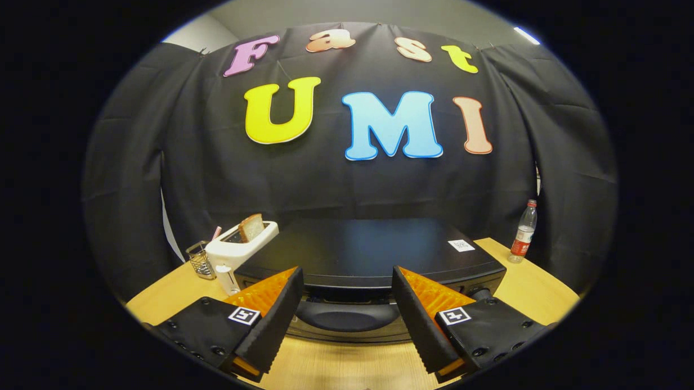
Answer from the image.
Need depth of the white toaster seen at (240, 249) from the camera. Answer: I'd say 29.2cm.
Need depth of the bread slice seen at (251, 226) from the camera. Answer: I'd say 39.2cm.
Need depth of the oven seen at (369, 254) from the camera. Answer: I'd say 22.5cm.
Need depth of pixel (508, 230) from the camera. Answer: I'd say 59.6cm.
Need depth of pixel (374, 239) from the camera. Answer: I'd say 27.4cm.
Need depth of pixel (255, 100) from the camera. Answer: I'd say 62.3cm.
